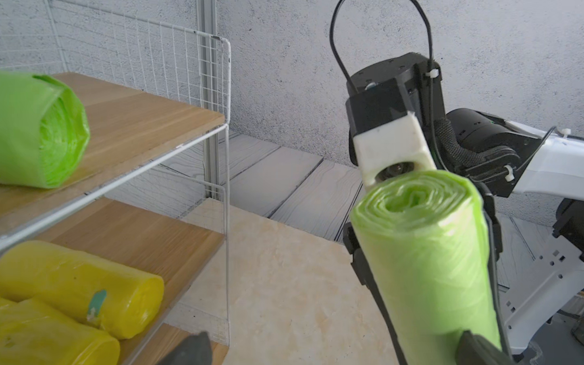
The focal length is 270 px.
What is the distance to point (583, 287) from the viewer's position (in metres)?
0.319

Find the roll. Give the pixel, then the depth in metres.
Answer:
[428, 268], 0.080 metres

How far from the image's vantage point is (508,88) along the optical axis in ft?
1.706

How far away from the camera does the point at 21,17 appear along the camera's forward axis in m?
0.409

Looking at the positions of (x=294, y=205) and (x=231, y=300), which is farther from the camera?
(x=294, y=205)

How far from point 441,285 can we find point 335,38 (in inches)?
24.66

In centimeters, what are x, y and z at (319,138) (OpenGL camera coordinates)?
(7.8, 10.7, -72.1)

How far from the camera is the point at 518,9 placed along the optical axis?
0.467 metres

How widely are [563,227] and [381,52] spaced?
1.471 ft

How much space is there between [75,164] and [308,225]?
69.0 cm

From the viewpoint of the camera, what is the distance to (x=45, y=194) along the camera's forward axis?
0.530 feet

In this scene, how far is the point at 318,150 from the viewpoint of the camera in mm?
737

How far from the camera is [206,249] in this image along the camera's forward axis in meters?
0.357

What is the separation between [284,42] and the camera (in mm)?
654

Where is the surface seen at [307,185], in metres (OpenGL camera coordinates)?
(0.052, -0.011, -0.781)

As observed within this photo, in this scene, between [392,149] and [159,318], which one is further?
[159,318]

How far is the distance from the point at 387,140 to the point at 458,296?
0.064 m
